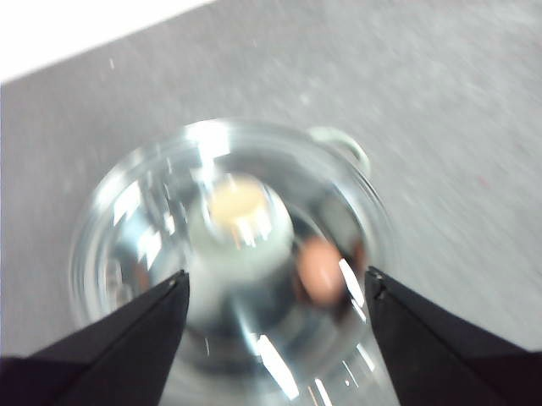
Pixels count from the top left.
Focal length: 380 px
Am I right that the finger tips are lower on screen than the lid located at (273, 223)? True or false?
True.
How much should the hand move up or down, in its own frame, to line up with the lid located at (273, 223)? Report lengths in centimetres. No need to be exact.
It's 3 centimetres down.
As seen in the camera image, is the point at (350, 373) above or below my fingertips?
The point at (350, 373) appears below the fingertips in the camera image.
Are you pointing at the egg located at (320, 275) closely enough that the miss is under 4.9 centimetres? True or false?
False
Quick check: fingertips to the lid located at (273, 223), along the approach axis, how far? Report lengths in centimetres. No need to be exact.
12 centimetres forward.
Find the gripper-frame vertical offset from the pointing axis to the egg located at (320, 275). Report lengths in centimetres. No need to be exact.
You'd move 11 centimetres down.
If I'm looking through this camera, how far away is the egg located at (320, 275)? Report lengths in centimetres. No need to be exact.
Estimated at 34 centimetres.
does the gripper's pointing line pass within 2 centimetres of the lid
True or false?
False
